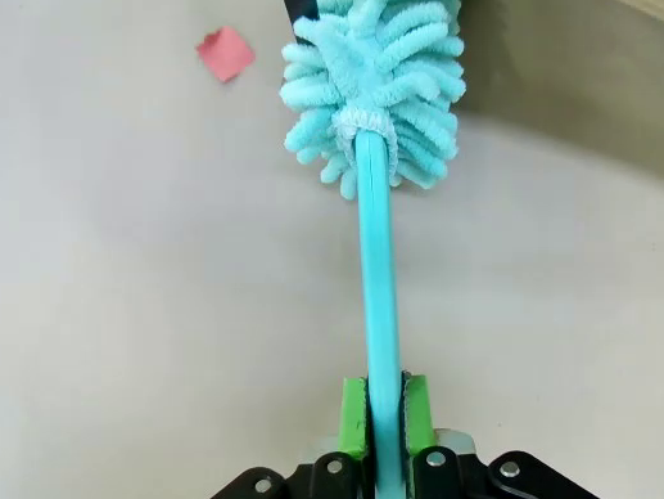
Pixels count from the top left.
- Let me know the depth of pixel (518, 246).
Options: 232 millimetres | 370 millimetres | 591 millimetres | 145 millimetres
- 232 millimetres
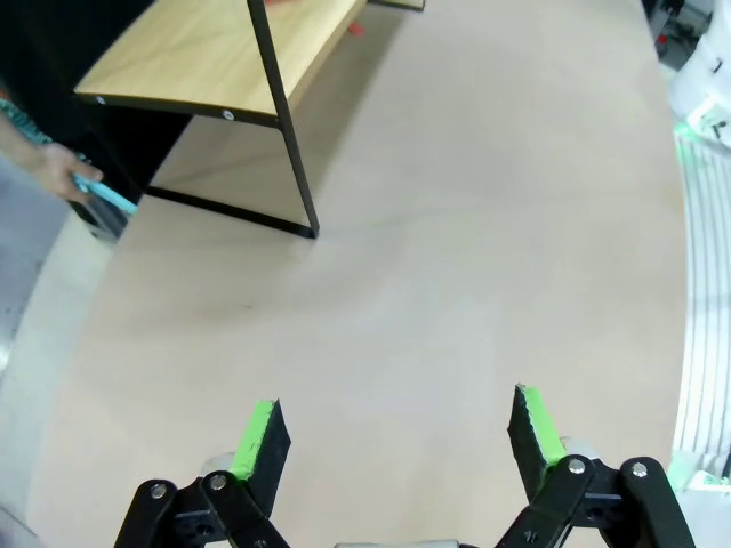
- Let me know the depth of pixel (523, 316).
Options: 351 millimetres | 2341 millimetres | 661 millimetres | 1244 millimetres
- 351 millimetres
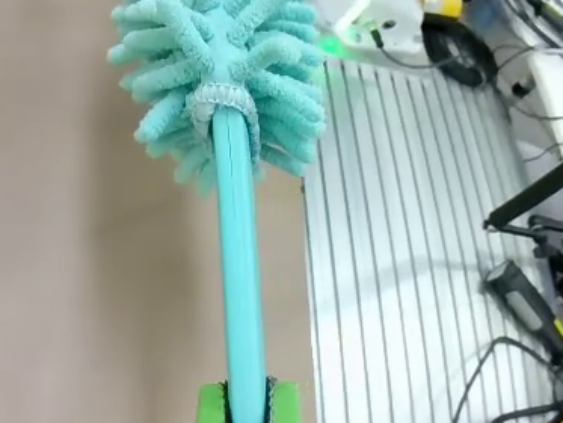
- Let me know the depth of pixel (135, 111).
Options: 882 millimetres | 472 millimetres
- 472 millimetres
